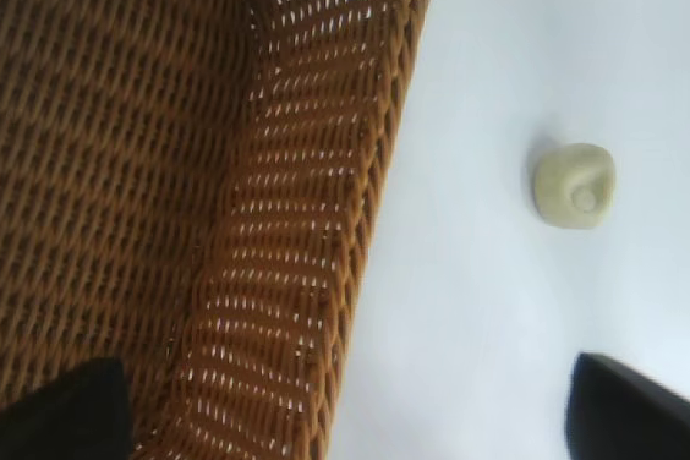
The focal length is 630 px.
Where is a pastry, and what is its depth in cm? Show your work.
Pixel: (575, 182)
Opposite edges: (573, 143), (573, 229)
Span in the image = 229 − 143 = 86 px
Real span ≈ 6.1 cm
Depth = focal length × real span ÷ span in the image = 630 × 6.1 ÷ 86 = 44.7 cm
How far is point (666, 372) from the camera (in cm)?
60.7
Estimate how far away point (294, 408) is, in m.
0.243
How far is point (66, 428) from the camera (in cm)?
9.9
